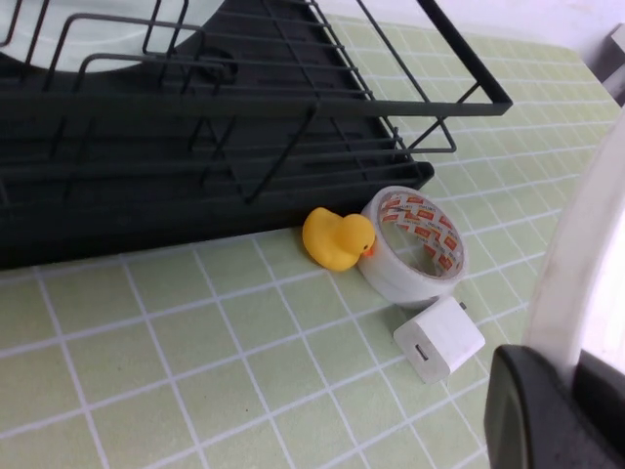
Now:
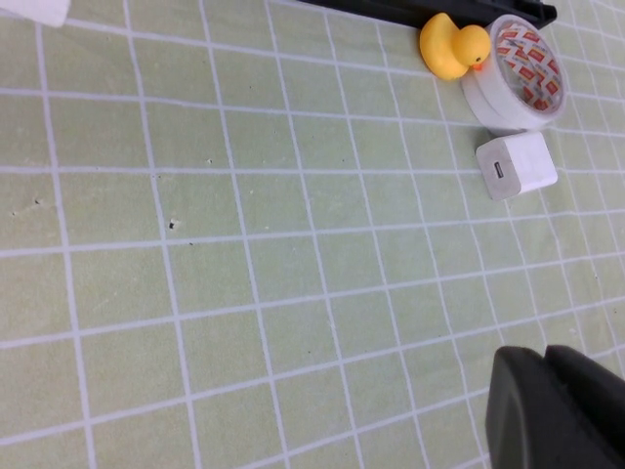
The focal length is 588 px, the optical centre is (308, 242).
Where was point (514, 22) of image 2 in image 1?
[393, 193]
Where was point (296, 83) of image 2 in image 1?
[174, 340]
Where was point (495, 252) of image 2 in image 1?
[446, 446]
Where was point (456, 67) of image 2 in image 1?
[347, 258]
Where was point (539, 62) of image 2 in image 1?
[430, 220]
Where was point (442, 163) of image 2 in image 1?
[361, 364]
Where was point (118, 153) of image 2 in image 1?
out of view
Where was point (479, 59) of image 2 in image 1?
[366, 246]
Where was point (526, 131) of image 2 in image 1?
[438, 299]
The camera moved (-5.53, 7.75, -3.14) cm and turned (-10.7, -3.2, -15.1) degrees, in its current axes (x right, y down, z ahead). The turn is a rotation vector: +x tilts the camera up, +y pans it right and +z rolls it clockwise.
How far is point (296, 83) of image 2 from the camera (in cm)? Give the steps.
Match in image 1: (174, 340)
Lens distortion: small
Corrected for the turn = (174, 340) rotated by (10.7, 3.2, 15.1) degrees = (203, 197)
Parallax in y = 197 - 83 = 114 px
Pixels from centre = 197 - 242 = -45 px
Depth = (focal length * move down - pixels from centre * move ahead) / parallax = (588 * 7.75 - (-45) * (-3.14)) / 114 = (4557 - 141.3) / 114 = 4415.7 / 114 = 38.7 cm
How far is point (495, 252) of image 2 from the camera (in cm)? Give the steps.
Match in image 1: (446, 446)
Lens distortion: small
Corrected for the turn = (446, 446) rotated by (10.7, 3.2, 15.1) degrees = (431, 363)
Parallax in y = 363 - 252 = 111 px
Pixels from centre = 363 - 242 = 121 px
Depth = (focal length * move down - pixels from centre * move ahead) / parallax = (588 * 7.75 - 121 * (-3.14)) / 111 = (4557 - (-379.94)) / 111 = 4936.94 / 111 = 44.5 cm
